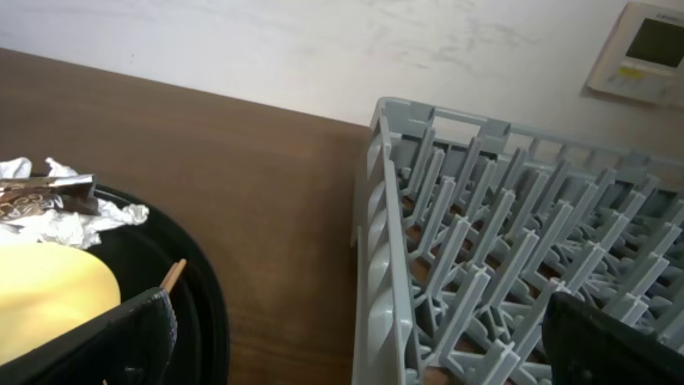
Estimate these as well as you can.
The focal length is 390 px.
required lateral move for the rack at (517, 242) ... right
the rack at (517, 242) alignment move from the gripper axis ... right: 118 millimetres / down: 98 millimetres
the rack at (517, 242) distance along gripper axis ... 168 millimetres
